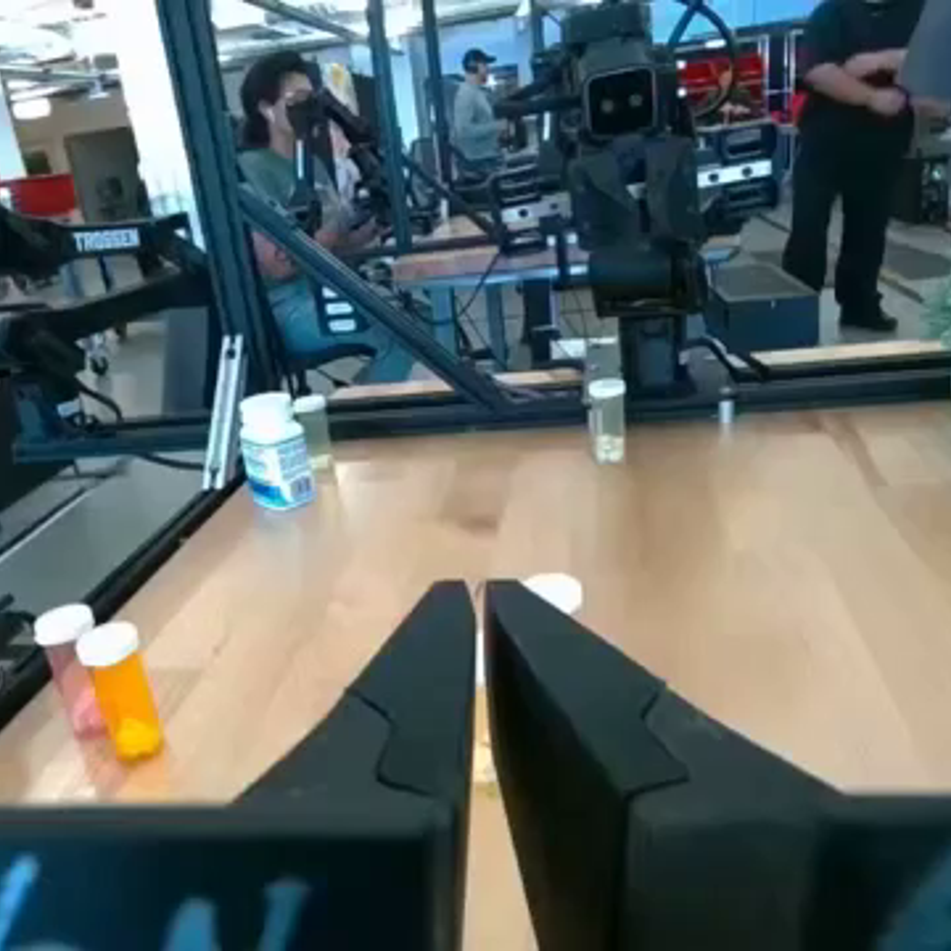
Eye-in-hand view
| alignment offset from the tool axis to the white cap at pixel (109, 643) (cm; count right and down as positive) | [-14.4, 14.4] |
